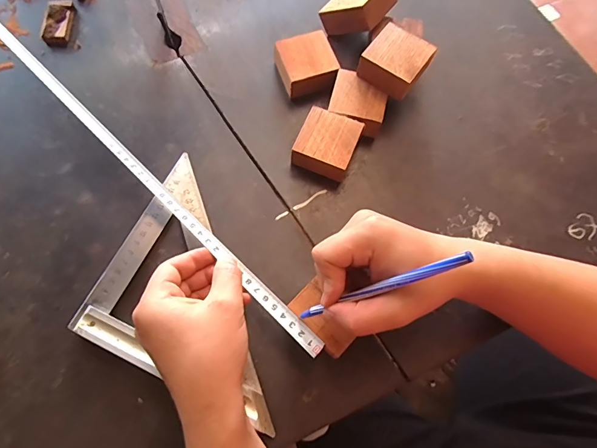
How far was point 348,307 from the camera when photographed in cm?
28.0

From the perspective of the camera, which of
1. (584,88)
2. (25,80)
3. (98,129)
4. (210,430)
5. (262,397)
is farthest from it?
(584,88)

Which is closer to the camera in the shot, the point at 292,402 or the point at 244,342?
the point at 244,342

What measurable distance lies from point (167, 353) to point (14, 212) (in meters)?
0.225

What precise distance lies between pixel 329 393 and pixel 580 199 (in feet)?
1.023

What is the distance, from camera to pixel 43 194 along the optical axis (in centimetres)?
36.6

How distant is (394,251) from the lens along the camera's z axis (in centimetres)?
27.0

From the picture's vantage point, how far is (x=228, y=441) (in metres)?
0.250

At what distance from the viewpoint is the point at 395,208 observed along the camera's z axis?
382mm

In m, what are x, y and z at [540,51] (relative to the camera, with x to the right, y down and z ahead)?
(0.276, -0.197, 0.465)

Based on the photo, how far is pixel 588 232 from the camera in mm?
392

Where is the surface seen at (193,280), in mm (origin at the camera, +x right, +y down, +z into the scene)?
(-87, 46, 317)

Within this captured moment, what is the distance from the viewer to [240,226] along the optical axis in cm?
37.6

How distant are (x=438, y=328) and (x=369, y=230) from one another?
0.144m

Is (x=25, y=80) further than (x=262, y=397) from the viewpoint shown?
Yes

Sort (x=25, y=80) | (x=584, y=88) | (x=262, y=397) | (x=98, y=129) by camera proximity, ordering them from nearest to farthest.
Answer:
(x=262, y=397) → (x=98, y=129) → (x=25, y=80) → (x=584, y=88)

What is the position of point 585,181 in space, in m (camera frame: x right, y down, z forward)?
(0.288, -0.042, 0.412)

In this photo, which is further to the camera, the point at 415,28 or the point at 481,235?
the point at 415,28

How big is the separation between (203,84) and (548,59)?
1.282ft

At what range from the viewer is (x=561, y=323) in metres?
0.312

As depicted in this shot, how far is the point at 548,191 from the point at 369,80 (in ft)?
0.690

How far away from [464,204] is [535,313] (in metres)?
0.123

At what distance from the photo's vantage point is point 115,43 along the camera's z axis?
17.25 inches
